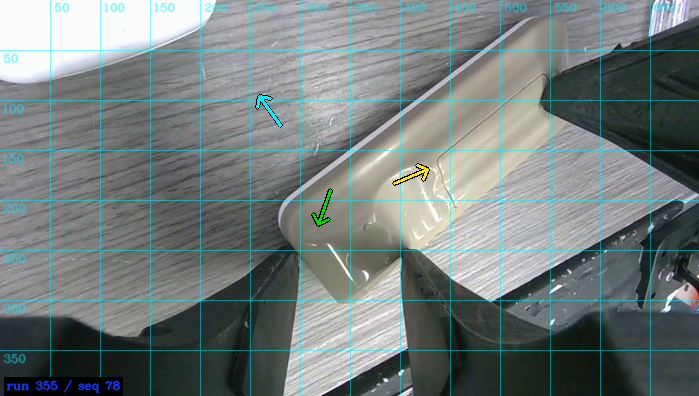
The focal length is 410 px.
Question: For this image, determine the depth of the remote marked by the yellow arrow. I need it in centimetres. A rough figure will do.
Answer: 14

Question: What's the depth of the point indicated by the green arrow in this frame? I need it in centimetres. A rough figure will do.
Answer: 13

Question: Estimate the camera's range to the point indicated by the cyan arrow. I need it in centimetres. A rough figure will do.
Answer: 13

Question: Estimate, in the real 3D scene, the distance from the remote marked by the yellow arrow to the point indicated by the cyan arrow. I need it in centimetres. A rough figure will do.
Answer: 6

